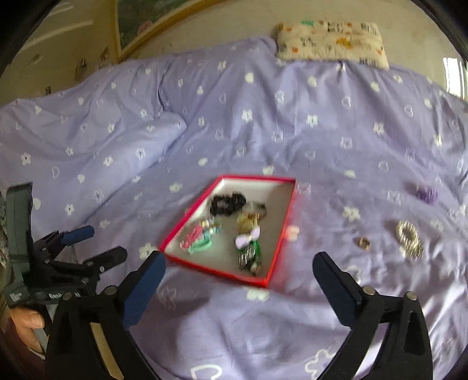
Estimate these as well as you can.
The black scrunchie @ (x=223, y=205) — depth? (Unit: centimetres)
42.6 centimetres

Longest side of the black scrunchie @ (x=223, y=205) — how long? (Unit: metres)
0.084 metres

